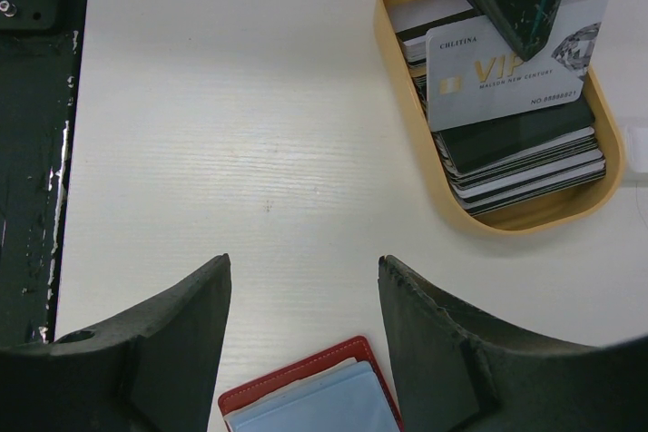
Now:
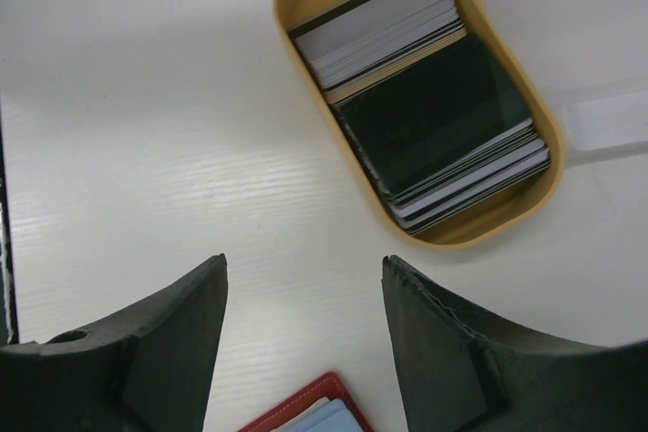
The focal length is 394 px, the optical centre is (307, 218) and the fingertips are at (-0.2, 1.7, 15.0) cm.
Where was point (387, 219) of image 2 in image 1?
[452, 196]
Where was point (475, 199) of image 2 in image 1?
[531, 195]
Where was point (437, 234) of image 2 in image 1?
[494, 220]
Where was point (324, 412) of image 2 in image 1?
[350, 371]
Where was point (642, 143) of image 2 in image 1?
out of view
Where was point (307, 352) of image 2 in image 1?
[340, 315]
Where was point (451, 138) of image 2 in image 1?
[519, 132]
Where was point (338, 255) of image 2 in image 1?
[386, 227]
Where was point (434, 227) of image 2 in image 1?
[491, 213]
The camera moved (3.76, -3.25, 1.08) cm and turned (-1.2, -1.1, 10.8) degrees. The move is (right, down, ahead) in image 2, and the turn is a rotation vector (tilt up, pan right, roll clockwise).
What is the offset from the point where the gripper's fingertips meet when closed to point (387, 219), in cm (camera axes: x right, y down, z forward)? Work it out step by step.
Match in image 1: (452, 196)
Lens distortion: small
Corrected for the turn = (452, 196) rotated by (1.2, 1.1, -10.8) degrees = (453, 160)
Shift in x = 453 - 387 = 66 px
Pixels from centre = 453 - 307 = 146 px
Depth = (focal length × move right - pixels from centre × move ahead) / shift = (394 × 3.76 - 146 × 1.08) / 66 = (1481.44 - 157.68) / 66 = 1323.76 / 66 = 20.1 cm
Right of the camera = (x - centre x) × depth / focal length = (387 - 307) × 20.1 / 394 = 4.1 cm
Down from the camera = (y - centre y) × depth / focal length = (219 - 218) × 20.1 / 394 = 0.1 cm
From the fingertips = (right, down, depth) - fingertips = (4.1, 0.1, 20.1) - (-0.2, 1.7, 15.0) = (4.3, -1.6, 5.1) cm
If I closed now, would that point be between the fingertips? no
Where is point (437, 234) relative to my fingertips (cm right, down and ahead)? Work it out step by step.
Match in image 1: (494, 220)
Lens distortion: small
Corrected for the turn = (494, 220) rotated by (1.2, 1.1, -10.8) degrees = (500, 176)
Shift in x = 500 - 437 = 63 px
Pixels from centre = 500 - 307 = 193 px
Depth = (focal length × move right - pixels from centre × move ahead) / shift = (394 × 3.76 - 193 × 1.08) / 63 = (1481.44 - 208.44) / 63 = 1273 / 63 = 20.2 cm
Right of the camera = (x - centre x) × depth / focal length = (437 - 307) × 20.2 / 394 = 6.7 cm
Down from the camera = (y - centre y) × depth / focal length = (234 - 218) × 20.2 / 394 = 0.8 cm
From the fingertips = (right, down, depth) - fingertips = (6.7, 0.8, 20.2) - (-0.2, 1.7, 15.0) = (6.9, -0.9, 5.2) cm
If I closed now, would that point be between the fingertips? no
